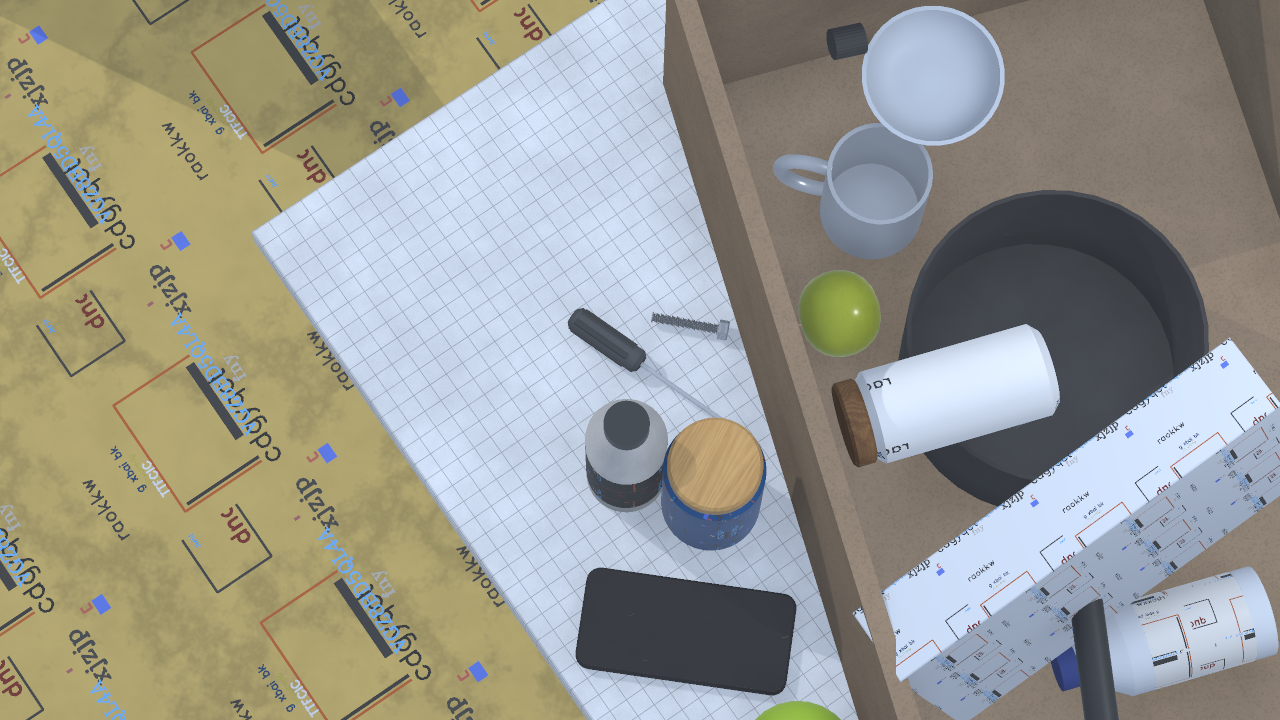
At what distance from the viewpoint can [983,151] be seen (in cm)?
245.6

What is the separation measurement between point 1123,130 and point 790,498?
0.35 meters

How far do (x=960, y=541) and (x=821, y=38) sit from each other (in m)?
0.44

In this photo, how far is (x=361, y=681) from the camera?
3.31 m

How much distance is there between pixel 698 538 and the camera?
2348 millimetres

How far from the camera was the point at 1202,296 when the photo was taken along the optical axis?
7.976 ft

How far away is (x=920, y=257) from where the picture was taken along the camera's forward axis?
243.7cm

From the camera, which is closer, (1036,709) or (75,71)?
(1036,709)

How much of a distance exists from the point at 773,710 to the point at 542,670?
102.7 centimetres

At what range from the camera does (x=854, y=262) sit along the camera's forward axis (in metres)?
2.44

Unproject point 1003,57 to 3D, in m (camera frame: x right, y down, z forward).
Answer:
(0.257, -0.214, 2.473)

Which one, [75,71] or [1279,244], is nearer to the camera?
[1279,244]

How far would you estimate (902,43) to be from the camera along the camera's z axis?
93.62 inches

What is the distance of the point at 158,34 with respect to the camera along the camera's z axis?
11.384 feet

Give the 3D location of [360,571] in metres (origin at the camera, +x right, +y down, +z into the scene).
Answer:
(-0.267, 0.202, 3.341)

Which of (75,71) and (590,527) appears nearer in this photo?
(590,527)

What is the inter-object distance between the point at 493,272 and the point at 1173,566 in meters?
0.51
